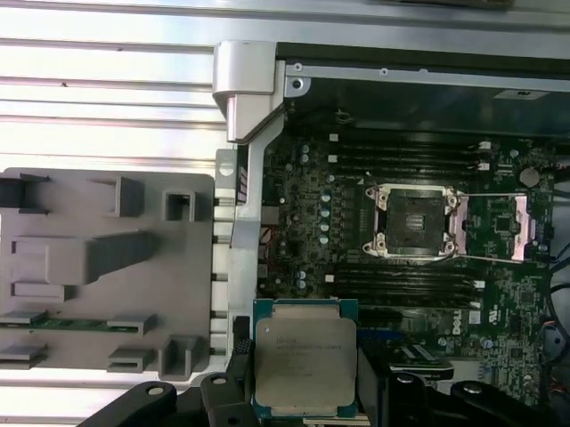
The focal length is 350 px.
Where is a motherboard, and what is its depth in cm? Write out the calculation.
Pixel: (426, 227)
Edges: (398, 364), (412, 135)
Apparent span = sqrt((412 - 398)**2 + (364 - 135)**2) = 229 px
Physical span ~ 21.8 cm
Distance from the camera = focal length * physical span / apparent span = 350 * 21.8 / 229 = 33.3 cm
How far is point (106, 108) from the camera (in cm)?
36.7
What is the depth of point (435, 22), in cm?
37.3
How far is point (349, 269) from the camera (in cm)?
35.6
